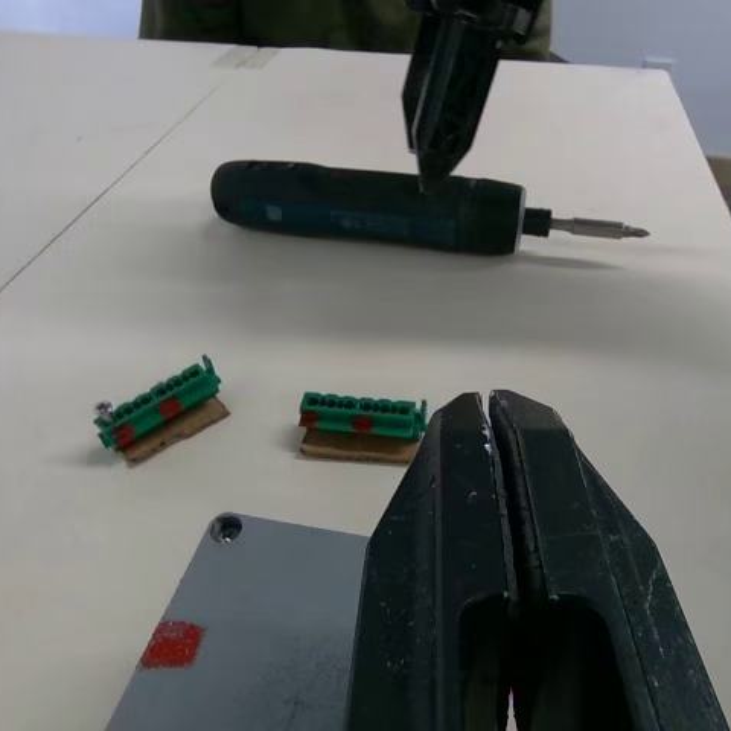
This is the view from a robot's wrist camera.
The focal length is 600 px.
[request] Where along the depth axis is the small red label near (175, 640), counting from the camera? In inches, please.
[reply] 4.8 inches.
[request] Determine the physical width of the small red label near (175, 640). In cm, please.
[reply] 1.1 centimetres.
